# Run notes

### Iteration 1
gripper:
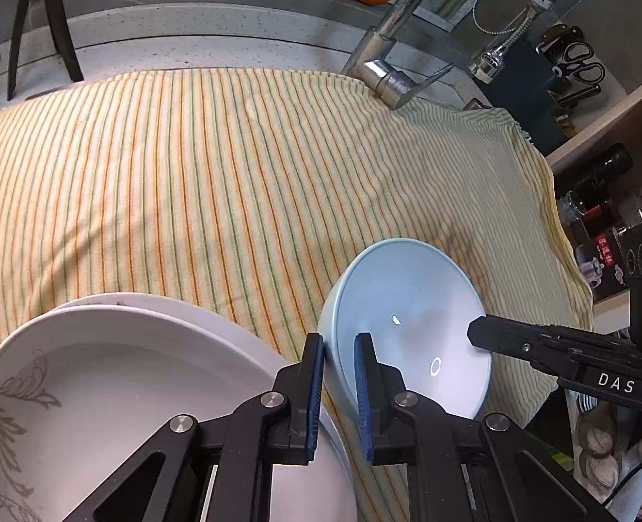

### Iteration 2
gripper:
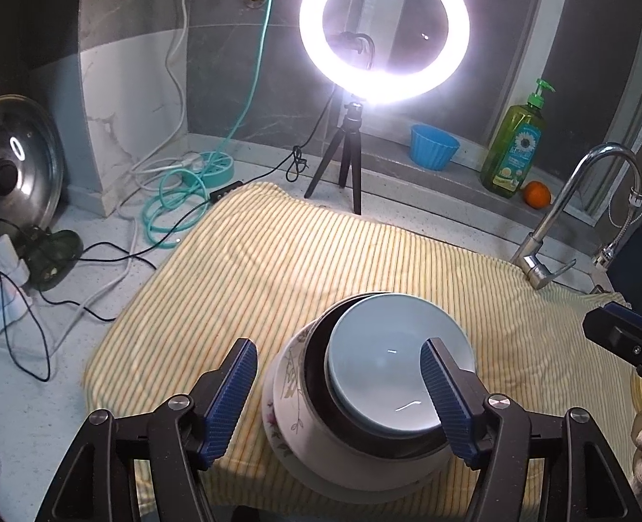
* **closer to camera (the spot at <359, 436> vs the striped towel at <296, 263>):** the spot at <359, 436>
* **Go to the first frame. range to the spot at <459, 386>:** 15.0 cm
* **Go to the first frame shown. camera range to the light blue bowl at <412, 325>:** 16.9 cm
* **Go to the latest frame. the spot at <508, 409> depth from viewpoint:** 6.5 cm
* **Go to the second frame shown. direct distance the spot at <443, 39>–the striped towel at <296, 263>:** 41.6 cm
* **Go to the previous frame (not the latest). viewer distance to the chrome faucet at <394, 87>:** 28.1 cm
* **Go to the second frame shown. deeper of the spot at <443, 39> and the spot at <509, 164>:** the spot at <509, 164>
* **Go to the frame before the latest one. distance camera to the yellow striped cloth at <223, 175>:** 19.1 cm
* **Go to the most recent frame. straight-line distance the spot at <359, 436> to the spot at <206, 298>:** 25.2 cm
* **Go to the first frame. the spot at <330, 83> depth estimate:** 28.1 cm
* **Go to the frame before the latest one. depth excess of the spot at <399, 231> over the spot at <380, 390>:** 15.2 cm
